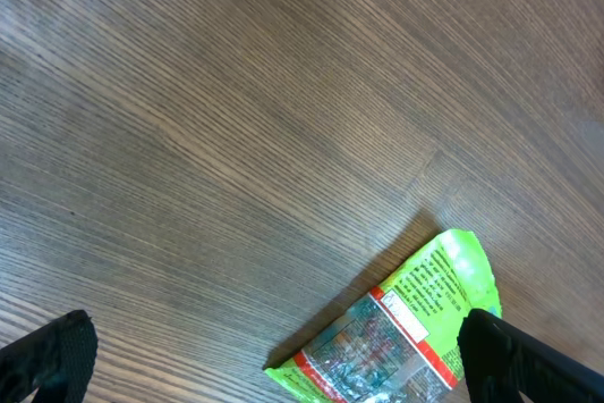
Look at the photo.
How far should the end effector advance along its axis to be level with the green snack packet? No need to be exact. 12 centimetres
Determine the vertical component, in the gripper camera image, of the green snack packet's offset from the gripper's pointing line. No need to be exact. down by 15 centimetres
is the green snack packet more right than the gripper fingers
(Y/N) Y
